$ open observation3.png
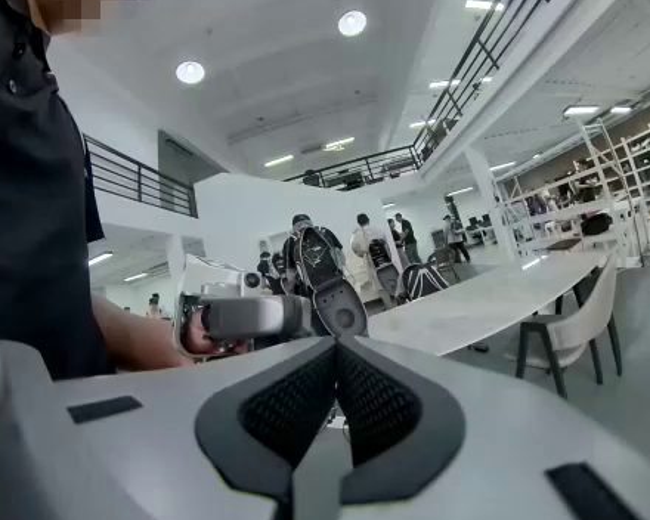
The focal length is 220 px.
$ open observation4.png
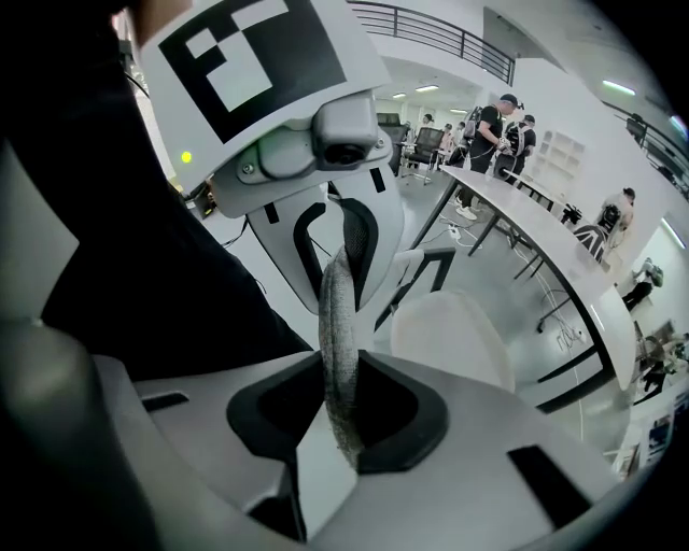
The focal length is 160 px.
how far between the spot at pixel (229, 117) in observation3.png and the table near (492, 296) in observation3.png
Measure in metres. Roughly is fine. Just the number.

7.3

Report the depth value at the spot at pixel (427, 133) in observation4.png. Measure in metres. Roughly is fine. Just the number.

2.1

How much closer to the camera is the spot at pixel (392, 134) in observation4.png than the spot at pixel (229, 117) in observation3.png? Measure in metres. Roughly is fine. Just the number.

4.0

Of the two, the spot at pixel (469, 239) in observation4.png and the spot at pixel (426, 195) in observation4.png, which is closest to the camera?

spot at pixel (469, 239) in observation4.png

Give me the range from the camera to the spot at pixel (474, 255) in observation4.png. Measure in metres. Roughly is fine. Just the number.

1.4

